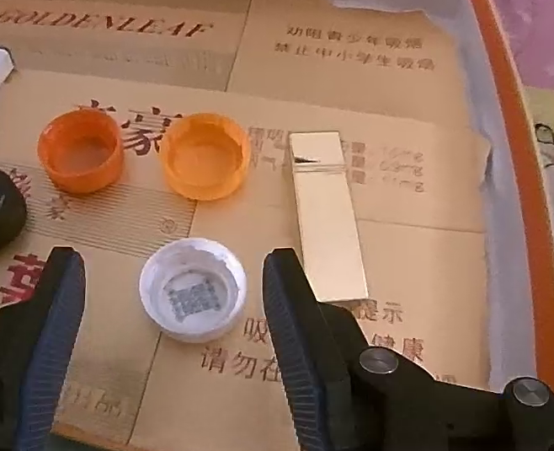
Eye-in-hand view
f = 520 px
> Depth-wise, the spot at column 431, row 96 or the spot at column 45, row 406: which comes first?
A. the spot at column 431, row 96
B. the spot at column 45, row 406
B. the spot at column 45, row 406
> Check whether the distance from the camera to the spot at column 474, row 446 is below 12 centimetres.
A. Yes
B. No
A. Yes
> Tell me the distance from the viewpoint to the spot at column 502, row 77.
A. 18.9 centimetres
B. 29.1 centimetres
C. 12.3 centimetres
A. 18.9 centimetres
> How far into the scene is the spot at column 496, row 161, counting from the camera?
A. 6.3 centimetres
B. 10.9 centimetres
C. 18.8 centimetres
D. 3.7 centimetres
C. 18.8 centimetres
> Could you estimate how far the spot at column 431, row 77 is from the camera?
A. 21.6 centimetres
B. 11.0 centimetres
A. 21.6 centimetres
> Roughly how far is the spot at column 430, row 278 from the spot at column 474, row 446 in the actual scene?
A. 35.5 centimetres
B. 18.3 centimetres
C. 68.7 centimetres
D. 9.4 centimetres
D. 9.4 centimetres
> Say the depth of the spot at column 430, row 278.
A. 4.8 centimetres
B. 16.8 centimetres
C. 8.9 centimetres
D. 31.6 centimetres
B. 16.8 centimetres
